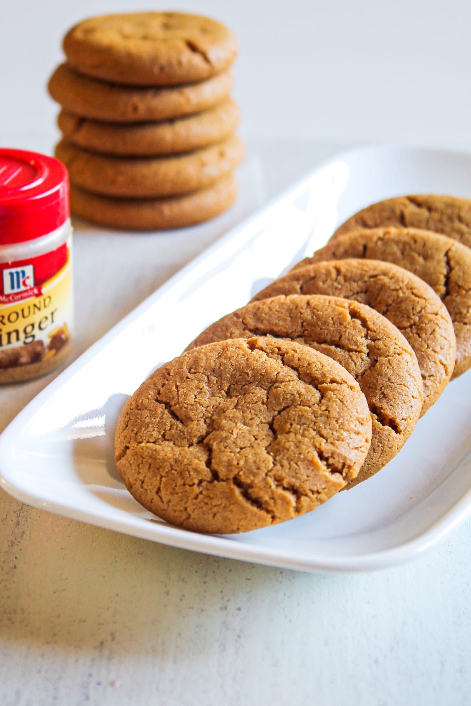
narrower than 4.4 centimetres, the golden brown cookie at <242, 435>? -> No.
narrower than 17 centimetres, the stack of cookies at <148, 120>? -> Yes.
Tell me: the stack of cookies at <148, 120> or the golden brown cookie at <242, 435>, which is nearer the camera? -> The golden brown cookie.
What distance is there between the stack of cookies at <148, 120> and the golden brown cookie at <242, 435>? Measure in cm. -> ~20.1 centimetres.
